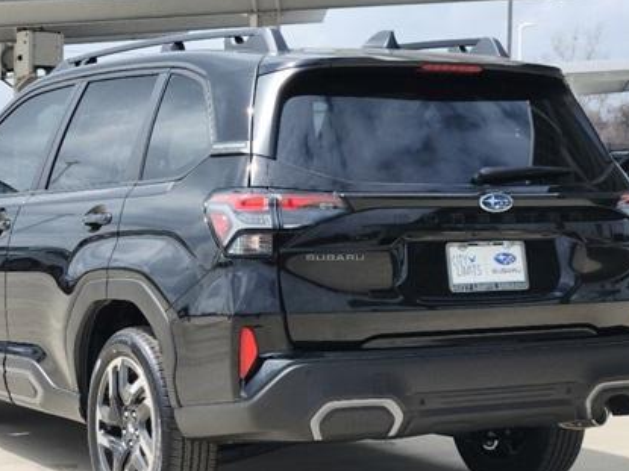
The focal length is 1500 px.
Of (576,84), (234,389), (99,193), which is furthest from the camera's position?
(576,84)

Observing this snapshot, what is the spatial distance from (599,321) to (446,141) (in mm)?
909

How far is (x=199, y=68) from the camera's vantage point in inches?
229

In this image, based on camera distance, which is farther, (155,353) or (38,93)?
(38,93)

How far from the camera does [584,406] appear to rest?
5574 mm

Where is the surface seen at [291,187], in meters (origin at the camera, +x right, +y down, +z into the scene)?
(-0.08, -0.17, 5.19)

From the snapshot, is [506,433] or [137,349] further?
[506,433]

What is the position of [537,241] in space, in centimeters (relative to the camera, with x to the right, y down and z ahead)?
(82, 2, 556)

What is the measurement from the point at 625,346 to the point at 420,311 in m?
0.91

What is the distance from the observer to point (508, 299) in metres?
5.48

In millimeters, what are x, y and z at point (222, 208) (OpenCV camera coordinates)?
(-322, -95, 5224)

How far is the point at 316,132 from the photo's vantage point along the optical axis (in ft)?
17.6

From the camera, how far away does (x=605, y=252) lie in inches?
226

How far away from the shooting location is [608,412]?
5.70 m

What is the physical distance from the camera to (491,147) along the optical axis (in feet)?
18.5

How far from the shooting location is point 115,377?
5804 millimetres

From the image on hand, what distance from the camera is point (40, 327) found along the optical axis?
20.9 ft

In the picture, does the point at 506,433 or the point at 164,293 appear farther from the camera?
the point at 506,433

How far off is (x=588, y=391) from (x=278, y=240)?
135 centimetres

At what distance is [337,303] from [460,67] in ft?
3.65

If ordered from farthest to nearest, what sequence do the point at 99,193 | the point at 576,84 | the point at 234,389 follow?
1. the point at 576,84
2. the point at 99,193
3. the point at 234,389

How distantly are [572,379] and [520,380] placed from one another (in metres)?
0.23

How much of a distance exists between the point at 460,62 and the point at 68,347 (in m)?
1.95
